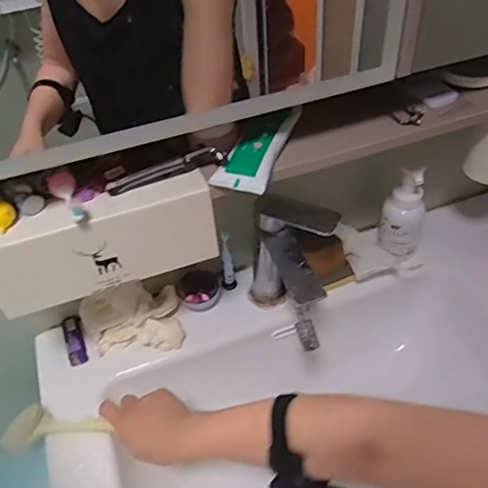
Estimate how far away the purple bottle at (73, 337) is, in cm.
72.6
